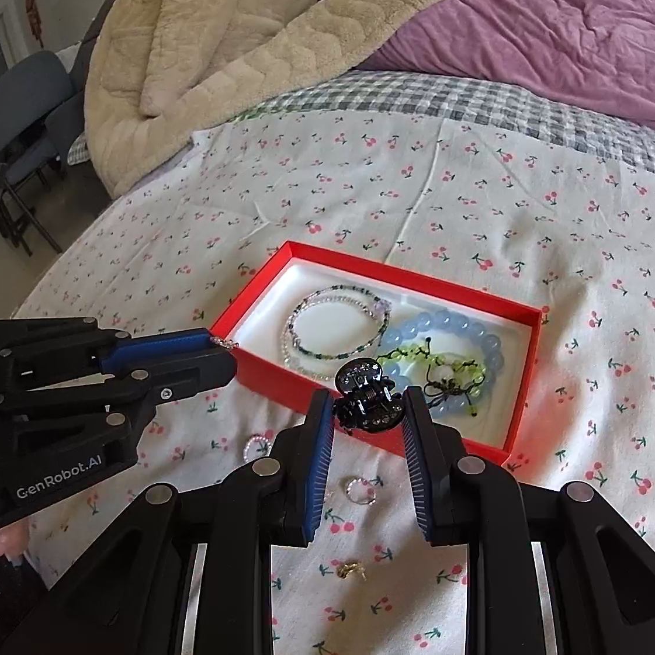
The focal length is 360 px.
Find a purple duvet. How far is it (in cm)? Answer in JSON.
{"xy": [572, 30], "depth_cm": 39.4}
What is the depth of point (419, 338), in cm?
21.0
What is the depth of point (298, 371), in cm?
20.1
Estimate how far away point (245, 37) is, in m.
0.60
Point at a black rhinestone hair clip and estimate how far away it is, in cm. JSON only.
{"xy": [365, 398], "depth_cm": 11.3}
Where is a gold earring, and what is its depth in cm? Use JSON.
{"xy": [349, 569], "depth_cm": 16.2}
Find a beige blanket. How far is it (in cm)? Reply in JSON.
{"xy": [263, 30], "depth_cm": 61.3}
